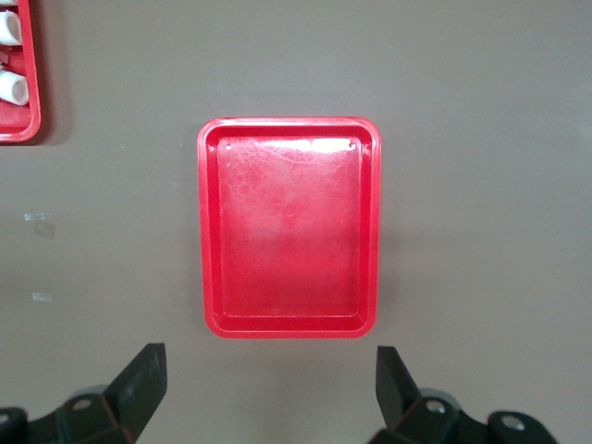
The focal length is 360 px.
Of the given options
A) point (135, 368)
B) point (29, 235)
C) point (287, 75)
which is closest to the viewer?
point (135, 368)

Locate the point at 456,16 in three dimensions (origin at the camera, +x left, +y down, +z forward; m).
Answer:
(-0.229, -0.300, 0.513)

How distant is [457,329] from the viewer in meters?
0.579

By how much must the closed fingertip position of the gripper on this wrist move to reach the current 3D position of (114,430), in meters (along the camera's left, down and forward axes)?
(0.037, -0.006, -0.072)

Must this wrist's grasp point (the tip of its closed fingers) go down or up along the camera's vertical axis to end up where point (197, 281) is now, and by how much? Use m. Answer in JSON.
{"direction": "down", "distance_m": 0.033}

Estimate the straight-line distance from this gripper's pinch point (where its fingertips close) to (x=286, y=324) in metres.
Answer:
0.412

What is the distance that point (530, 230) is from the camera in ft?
1.822

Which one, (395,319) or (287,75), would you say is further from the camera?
(395,319)

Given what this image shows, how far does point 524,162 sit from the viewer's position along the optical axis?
0.541 meters

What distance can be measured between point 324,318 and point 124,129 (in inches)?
16.74

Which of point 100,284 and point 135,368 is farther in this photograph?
point 100,284

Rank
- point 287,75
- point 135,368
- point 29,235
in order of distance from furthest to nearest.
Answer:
point 29,235 > point 287,75 > point 135,368

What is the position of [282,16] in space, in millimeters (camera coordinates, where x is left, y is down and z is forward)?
(23, -301, 516)

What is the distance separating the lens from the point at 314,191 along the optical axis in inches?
21.60

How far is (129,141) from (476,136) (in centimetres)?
52.7

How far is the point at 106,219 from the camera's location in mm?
560

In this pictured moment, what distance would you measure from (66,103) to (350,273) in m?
0.506

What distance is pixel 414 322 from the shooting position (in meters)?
0.578

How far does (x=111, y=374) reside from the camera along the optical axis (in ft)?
1.956

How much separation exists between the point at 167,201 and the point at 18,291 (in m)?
0.293

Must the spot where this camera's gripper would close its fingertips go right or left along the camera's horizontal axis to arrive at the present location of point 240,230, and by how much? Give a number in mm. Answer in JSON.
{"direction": "left", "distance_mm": 80}

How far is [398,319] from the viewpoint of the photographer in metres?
0.577

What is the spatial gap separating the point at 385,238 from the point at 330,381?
25.6 cm

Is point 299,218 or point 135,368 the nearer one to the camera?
point 135,368

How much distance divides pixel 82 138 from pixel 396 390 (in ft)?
1.932

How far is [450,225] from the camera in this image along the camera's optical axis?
1.823 ft

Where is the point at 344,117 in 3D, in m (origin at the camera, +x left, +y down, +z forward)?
(-0.066, -0.151, 0.511)
